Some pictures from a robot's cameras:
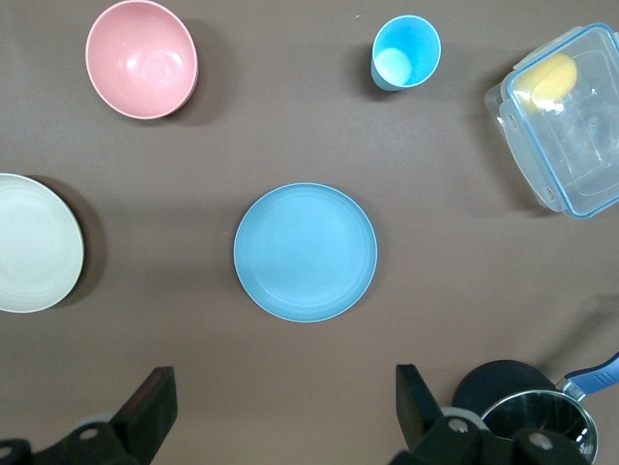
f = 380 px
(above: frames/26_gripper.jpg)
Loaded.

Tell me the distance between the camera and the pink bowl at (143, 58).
486 millimetres

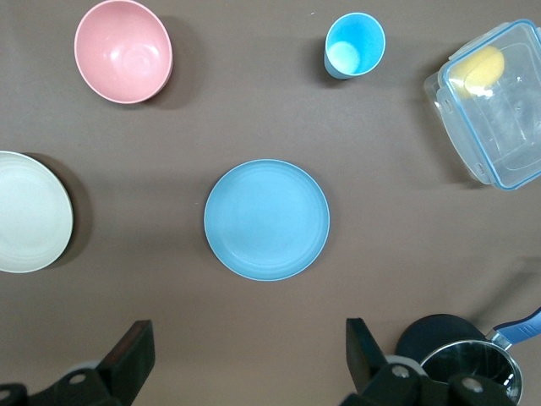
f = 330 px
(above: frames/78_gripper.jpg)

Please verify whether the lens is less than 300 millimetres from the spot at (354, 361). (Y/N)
Y

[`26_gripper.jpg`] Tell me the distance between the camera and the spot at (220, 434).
596 millimetres

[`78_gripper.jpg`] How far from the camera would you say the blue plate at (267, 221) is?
539 millimetres

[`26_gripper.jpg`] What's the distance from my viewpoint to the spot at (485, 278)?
548 millimetres

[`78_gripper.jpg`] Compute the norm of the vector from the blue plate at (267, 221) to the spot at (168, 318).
249 millimetres

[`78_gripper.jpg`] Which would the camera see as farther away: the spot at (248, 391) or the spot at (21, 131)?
the spot at (248, 391)

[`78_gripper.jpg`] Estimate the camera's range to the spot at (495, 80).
439 millimetres

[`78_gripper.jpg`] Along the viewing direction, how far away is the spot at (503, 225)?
542 millimetres

